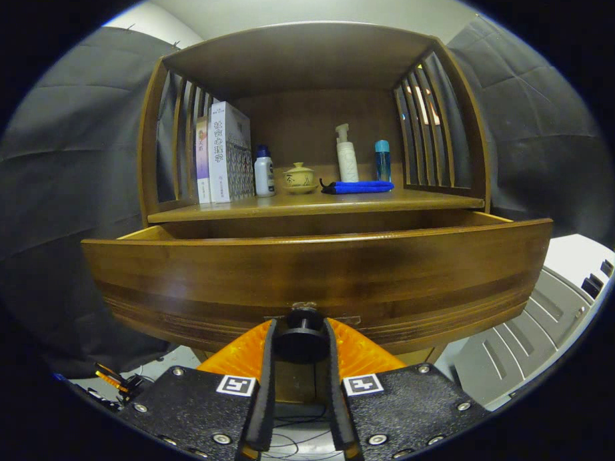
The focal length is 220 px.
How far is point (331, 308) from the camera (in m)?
0.14
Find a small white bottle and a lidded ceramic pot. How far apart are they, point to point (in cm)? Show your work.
Small white bottle: pixel (264, 173), depth ≈ 48.3 cm
Lidded ceramic pot: pixel (299, 179), depth ≈ 49.5 cm
Gap in the image plane ≈ 8.2 cm
Depth gap = 49.5 − 48.3 = 1.2 cm
Total distance = √(gap in the image plane² + depth gap²) = √(8.2² + 1.2²) = 8.3 cm
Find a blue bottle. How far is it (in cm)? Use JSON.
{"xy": [383, 160], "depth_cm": 49.4}
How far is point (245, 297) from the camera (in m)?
0.15
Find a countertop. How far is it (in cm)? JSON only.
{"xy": [313, 203], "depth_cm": 29.8}
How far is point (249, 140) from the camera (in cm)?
53.6
